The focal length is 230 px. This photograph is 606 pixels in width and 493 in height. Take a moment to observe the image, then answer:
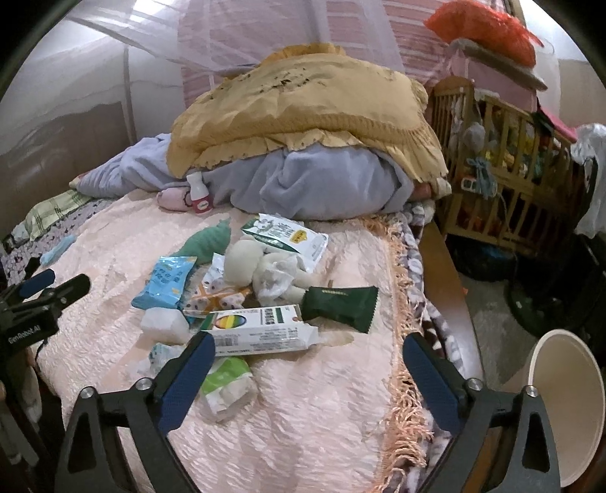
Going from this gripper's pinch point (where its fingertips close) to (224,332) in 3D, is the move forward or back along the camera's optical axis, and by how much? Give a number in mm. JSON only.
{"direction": "forward", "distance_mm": 82}

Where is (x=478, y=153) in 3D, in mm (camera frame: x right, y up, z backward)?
(653, 433, -614)

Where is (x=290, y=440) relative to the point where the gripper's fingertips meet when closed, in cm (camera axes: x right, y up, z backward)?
(-1.3, -10.4, -2.4)

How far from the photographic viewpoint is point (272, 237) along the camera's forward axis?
33.6 cm

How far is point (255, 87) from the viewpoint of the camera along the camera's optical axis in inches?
16.41

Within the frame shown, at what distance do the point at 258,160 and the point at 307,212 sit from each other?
0.537 ft

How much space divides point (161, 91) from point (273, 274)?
207.4 cm

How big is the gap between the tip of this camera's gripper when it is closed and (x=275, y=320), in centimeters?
10.9

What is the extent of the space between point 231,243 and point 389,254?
0.280 m

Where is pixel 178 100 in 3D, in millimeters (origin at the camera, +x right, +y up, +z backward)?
(-988, 1316, -1277)

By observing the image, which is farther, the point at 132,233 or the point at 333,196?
the point at 132,233

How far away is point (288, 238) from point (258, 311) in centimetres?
11.8

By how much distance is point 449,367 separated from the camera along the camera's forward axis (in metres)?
0.072

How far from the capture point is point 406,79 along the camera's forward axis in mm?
395

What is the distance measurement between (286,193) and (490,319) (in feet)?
3.173

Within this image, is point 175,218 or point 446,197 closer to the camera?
point 175,218

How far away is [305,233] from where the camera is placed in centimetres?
33.0

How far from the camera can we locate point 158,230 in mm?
497

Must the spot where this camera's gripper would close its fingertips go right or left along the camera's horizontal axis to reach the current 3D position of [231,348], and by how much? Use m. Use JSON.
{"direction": "left", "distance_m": 0.072}

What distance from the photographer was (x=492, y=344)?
0.663 m

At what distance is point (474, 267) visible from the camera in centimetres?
88.8

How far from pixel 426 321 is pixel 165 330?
0.995 feet

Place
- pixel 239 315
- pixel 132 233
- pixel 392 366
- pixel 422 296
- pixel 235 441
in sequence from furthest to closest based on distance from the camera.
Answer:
pixel 132 233 → pixel 422 296 → pixel 239 315 → pixel 392 366 → pixel 235 441

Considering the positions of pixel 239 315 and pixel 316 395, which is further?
pixel 239 315

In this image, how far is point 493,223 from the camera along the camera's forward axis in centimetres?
77.3

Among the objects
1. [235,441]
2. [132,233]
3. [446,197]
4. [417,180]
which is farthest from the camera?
[446,197]

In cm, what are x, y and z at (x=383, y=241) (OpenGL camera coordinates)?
(12.2, 4.2, -34.8)
